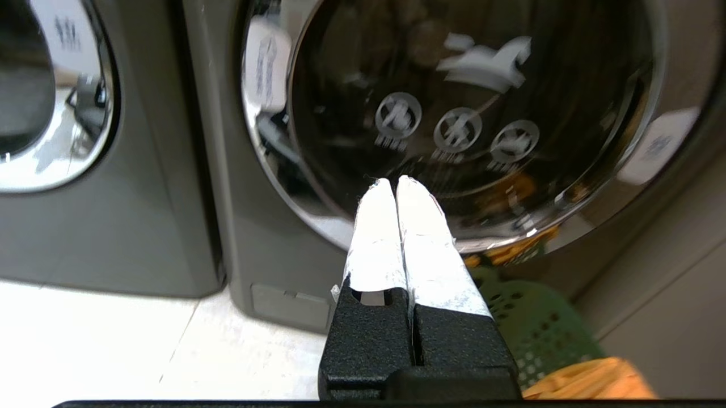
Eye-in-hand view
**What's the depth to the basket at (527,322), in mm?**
676 millimeters

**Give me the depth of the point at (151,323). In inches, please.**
30.6 inches

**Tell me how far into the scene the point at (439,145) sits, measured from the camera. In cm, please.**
47.0 centimeters

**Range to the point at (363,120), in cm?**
45.7 centimeters

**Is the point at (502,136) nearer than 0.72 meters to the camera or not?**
yes

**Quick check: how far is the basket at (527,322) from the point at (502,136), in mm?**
395 millimeters

